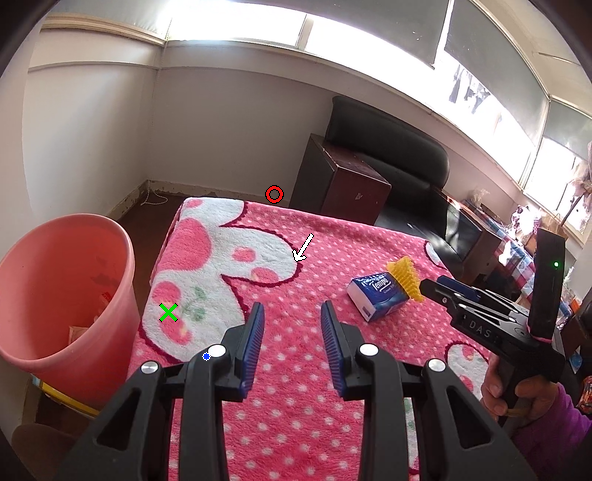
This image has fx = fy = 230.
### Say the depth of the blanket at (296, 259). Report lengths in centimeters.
31.7

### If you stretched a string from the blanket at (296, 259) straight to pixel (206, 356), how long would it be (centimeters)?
24.8

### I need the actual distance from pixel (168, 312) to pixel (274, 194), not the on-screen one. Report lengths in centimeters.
130.2

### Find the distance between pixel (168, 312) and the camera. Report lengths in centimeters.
18.4

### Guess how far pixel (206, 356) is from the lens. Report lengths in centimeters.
7.2

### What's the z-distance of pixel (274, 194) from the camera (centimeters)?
141.7

